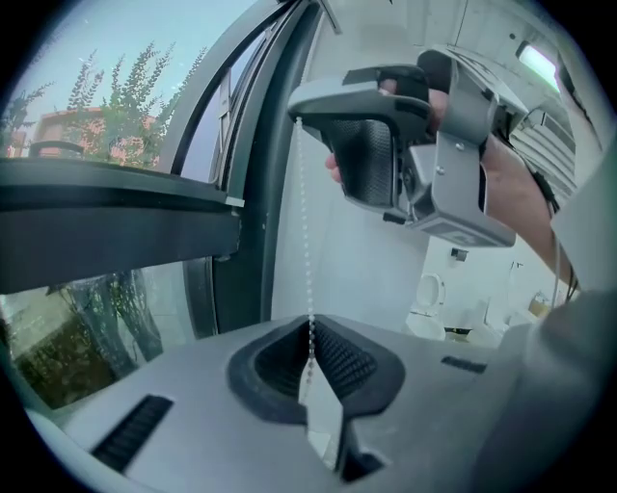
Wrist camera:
which of the spot at pixel x=321, y=169 and the spot at pixel x=419, y=192 does the camera see from farther away
=> I'd go with the spot at pixel x=321, y=169.
The spot at pixel x=354, y=208 — depth?
=> I'd estimate 198 mm.
Depth check: is the spot at pixel x=390, y=177 in front of the spot at pixel x=270, y=147 from the camera's point of view? Answer yes or no.
=> Yes
how about the spot at pixel x=417, y=223, is it farther than 200 mm from the camera
Answer yes or no.
=> No
Is the gap between the camera and the spot at pixel x=433, y=265 smaller than 1000 mm? Answer yes or no.
=> No
